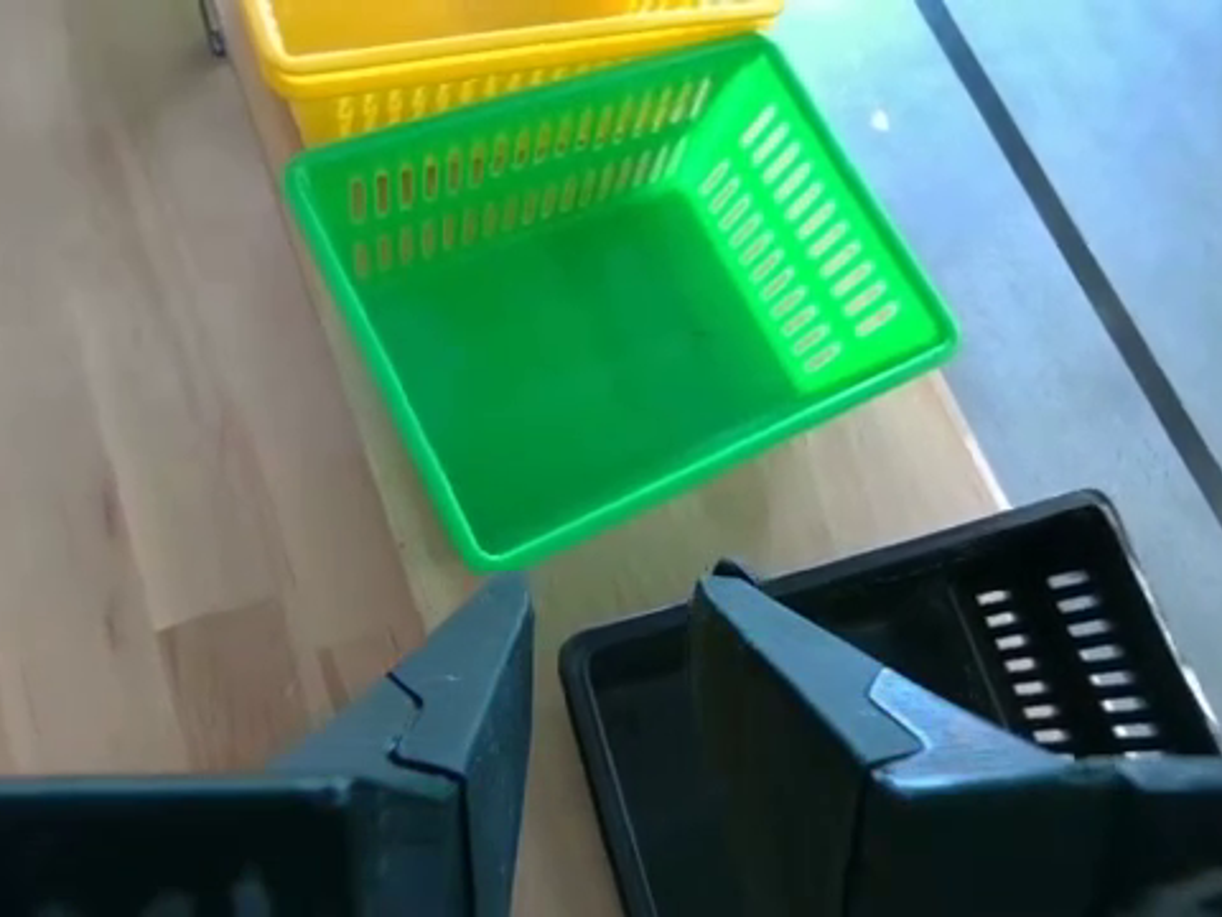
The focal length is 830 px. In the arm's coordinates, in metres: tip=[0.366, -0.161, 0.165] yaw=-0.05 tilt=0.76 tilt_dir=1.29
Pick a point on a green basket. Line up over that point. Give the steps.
Green basket: at (622, 276)
Going straight down, the gripper lands at: (463, 710)
Gap right in the image ≈ 0.044 m
Gap up in the image ≈ 0.139 m
Image right, in the arm's axes = (cos(yaw), sin(yaw)) = (cos(-0.05), sin(-0.05)) = (0.999, -0.050)
Image up, in the arm's axes = (-sin(yaw), cos(yaw)) = (0.050, 0.999)
Move = gap right × image right + gap up × image up = 0.044 × (0.999, -0.050) + 0.139 × (0.050, 0.999) = (0.051, 0.137) m
Target = tip + move = (0.366, -0.161) + (0.051, 0.137) = (0.417, -0.024) m
Length of the move = √(0.051² + 0.137²) = 0.146 m
Lined up before moving (within 0.02 m)? 0.146 ≥ 0.02, so no
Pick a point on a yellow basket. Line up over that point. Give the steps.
Yellow basket: at (367, 62)
Going straight down, the gripper lands at: (463, 710)
Gap right in the image ≈ -0.043 m
Gap up in the image ≈ 0.148 m
Image right, in the arm's axes = (cos(yaw), sin(yaw)) = (cos(-0.05), sin(-0.05)) = (0.999, -0.050)
Image up, in the arm's axes = (-sin(yaw), cos(yaw)) = (0.050, 0.999)
Move = gap right × image right + gap up × image up = -0.043 × (0.999, -0.050) + 0.148 × (0.050, 0.999) = (-0.036, 0.150) m
Target = tip + move = (0.366, -0.161) + (-0.036, 0.150) = (0.330, -0.011) m
Length of the move = √((-0.036)² + 0.150²) = 0.154 m
Lined up before moving (within 0.02 m)? 0.154 ≥ 0.02, so no
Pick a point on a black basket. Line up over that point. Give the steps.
Black basket: at (996, 607)
Going straight down, the gripper lands at: (463, 710)
Gap right in the image ≈ 0.152 m
Gap up in the image ≈ 0.027 m
Image right, in the arm's axes = (cos(yaw), sin(yaw)) = (cos(-0.05), sin(-0.05)) = (0.999, -0.050)
Image up, in the arm's axes = (-sin(yaw), cos(yaw)) = (0.050, 0.999)
Move = gap right × image right + gap up × image up = 0.152 × (0.999, -0.050) + 0.027 × (0.050, 0.999) = (0.153, 0.019) m
Target = tip + move = (0.366, -0.161) + (0.153, 0.019) = (0.519, -0.142) m
Length of the move = √(0.153² + 0.019²) = 0.154 m
Lined up before moving (within 0.02 m)? 0.154 ≥ 0.02, so no
